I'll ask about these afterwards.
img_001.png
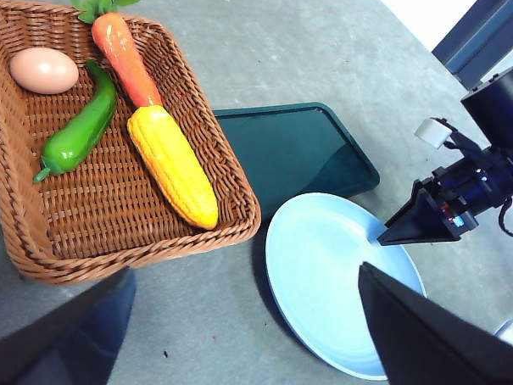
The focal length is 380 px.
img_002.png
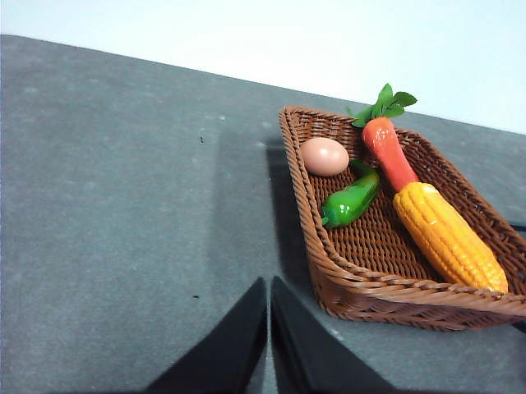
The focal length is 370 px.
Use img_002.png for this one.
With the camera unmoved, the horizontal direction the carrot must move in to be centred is left.
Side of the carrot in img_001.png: left.
